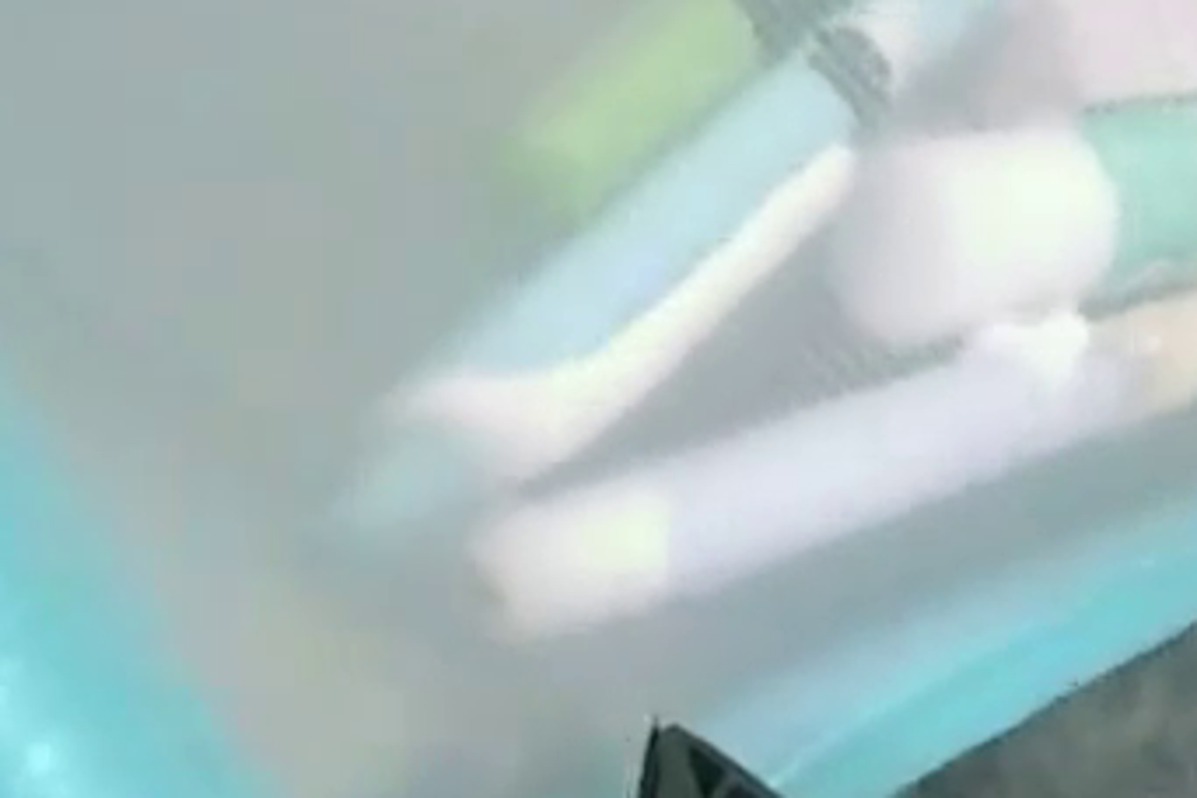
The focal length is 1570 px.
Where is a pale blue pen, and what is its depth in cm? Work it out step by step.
Location: (617, 309)
Opposite edges: (717, 120), (814, 230)
Size in the image = √((814 - 717)² + (230 - 120)²) = 147 px
Physical size ≈ 1.5 cm
Distance from the camera = focal length · physical size / size in the image = 1570 · 1.5 / 147 = 16.0 cm
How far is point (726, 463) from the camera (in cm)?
16.3
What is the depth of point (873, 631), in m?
0.17
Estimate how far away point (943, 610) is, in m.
0.17
